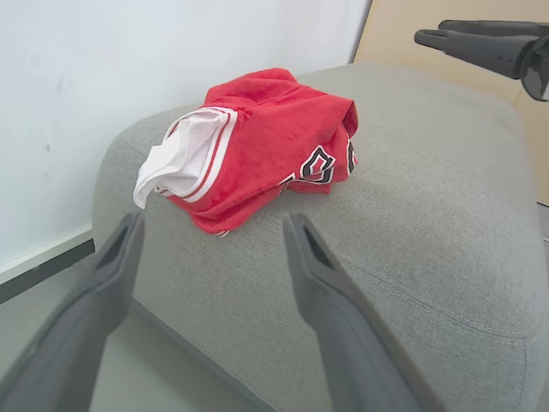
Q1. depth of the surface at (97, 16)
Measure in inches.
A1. 18.6 in

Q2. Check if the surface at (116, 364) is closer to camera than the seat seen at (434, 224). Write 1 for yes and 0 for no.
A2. 0

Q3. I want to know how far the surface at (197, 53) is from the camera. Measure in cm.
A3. 69.4 cm

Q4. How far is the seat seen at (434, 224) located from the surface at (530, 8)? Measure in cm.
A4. 122.6 cm

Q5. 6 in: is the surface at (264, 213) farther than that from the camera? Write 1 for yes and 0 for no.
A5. 1

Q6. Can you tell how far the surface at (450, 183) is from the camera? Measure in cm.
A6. 45.3 cm

